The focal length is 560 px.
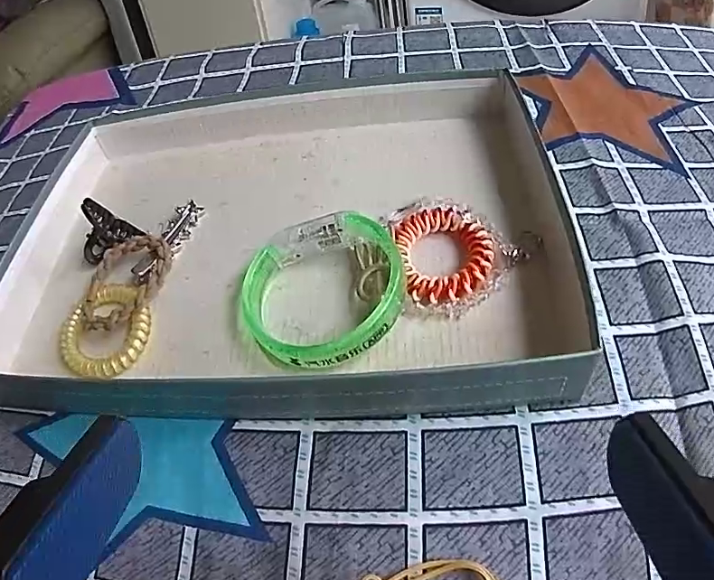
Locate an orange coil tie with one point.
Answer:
(446, 265)

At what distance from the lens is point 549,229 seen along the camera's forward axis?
25.2 cm

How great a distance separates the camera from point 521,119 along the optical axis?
0.296 m

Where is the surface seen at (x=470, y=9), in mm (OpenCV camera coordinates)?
(268, -665, 1184)

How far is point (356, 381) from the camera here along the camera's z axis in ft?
0.645

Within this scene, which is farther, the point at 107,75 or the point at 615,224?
the point at 107,75

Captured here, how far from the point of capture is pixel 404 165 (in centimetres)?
32.1

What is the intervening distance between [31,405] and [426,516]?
193 mm

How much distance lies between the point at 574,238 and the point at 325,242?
11.6cm

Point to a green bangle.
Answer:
[288,346]

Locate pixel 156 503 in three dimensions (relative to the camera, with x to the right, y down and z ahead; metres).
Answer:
(-0.082, 0.088, 0.207)

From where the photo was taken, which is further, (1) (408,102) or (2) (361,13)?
(2) (361,13)

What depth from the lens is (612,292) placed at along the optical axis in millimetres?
243

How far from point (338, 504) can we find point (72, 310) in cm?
17.4

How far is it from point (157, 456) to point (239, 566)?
0.205ft

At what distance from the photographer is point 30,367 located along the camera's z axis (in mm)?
261

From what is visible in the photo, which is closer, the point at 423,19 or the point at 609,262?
the point at 609,262

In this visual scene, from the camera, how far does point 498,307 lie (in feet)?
0.807

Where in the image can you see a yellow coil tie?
(108, 337)

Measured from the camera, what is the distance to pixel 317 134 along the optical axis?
1.160 ft

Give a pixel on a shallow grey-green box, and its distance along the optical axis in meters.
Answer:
(279, 396), 0.208 meters

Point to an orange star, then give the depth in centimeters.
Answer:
[614,116], 33.3 centimeters
